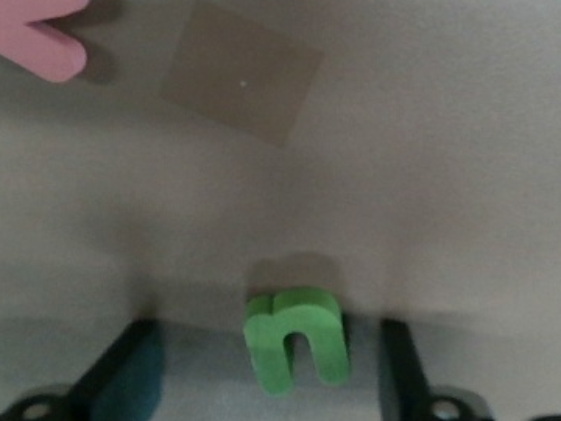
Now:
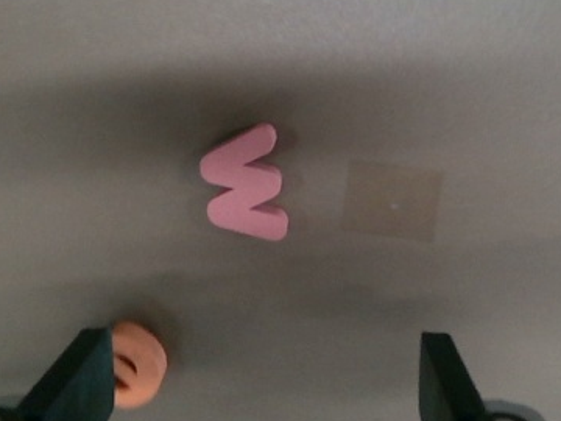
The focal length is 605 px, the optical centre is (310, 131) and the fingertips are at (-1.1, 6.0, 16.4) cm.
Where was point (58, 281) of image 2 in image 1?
out of view
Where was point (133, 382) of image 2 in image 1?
out of view
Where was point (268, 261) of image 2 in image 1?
[39, 110]
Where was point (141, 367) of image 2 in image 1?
out of view
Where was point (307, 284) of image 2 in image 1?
[92, 160]
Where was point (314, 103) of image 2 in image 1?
out of view
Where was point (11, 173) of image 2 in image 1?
out of view
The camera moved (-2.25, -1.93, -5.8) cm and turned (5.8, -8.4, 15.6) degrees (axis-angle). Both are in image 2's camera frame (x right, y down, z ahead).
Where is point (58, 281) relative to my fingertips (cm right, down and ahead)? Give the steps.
In image 1: out of view, so can't triangulate
Depth by eye ≈ 20.2 cm
Right of the camera = (x - centre x) · depth / focal length = (58 - 310) · 20.2 / 605 = -8.4 cm
Down from the camera = (y - centre y) · depth / focal length = (281 - 131) · 20.2 / 605 = 5.0 cm
From the fingertips = (right, down, depth) - fingertips = (-8.4, 5.0, 20.2) - (-1.1, 6.0, 16.4) = (-7.3, -1.0, 3.8) cm
Between the fingers? no
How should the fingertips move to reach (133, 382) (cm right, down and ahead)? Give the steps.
In image 1: out of view, so can't triangulate
Depth by eye ≈ 20.0 cm
Right of the camera = (x - centre x) · depth / focal length = (133 - 310) · 20.0 / 605 = -5.9 cm
Down from the camera = (y - centre y) · depth / focal length = (382 - 131) · 20.0 / 605 = 8.3 cm
From the fingertips = (right, down, depth) - fingertips = (-5.9, 8.3, 20.0) - (-1.1, 6.0, 16.4) = (-4.8, 2.3, 3.6) cm
Between the fingers? no
